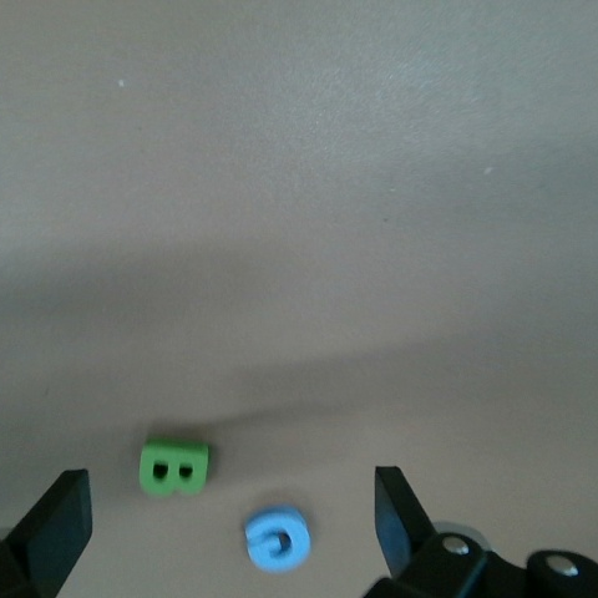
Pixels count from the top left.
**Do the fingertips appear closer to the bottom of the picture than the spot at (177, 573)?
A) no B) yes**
A) no

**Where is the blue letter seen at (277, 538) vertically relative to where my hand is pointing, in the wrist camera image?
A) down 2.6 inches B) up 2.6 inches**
A) down 2.6 inches

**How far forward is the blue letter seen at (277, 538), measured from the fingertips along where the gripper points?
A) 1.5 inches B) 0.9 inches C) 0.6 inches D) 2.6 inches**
D) 2.6 inches

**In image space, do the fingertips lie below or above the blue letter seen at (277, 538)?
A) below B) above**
B) above

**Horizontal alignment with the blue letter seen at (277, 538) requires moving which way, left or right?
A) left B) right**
B) right

